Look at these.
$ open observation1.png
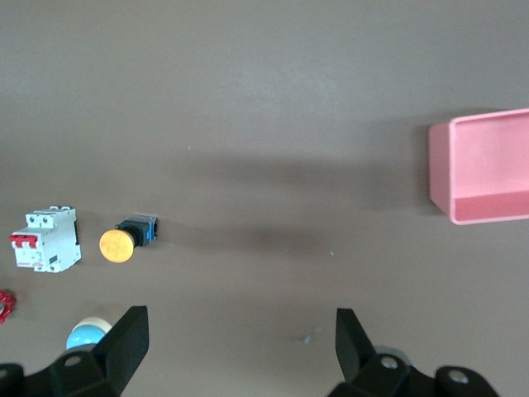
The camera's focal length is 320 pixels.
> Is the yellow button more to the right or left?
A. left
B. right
A
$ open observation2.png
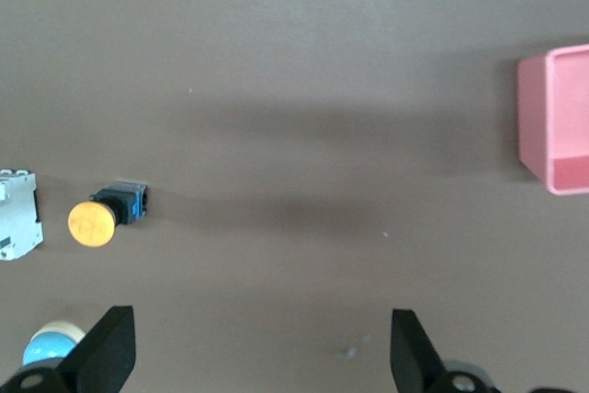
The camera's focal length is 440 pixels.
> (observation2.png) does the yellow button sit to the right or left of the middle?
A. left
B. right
A
